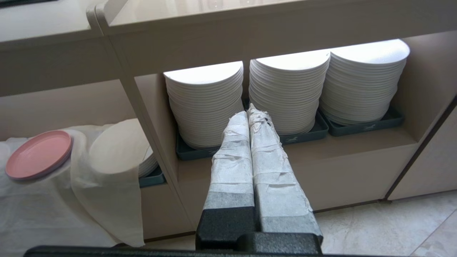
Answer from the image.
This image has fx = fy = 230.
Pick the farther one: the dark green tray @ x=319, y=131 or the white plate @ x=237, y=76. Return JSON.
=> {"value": "dark green tray"}
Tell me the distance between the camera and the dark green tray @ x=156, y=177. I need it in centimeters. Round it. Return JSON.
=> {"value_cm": 70}
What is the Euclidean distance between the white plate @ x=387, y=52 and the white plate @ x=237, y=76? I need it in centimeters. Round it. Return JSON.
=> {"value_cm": 45}
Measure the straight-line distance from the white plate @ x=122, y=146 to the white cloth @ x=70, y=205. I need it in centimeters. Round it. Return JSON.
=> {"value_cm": 24}
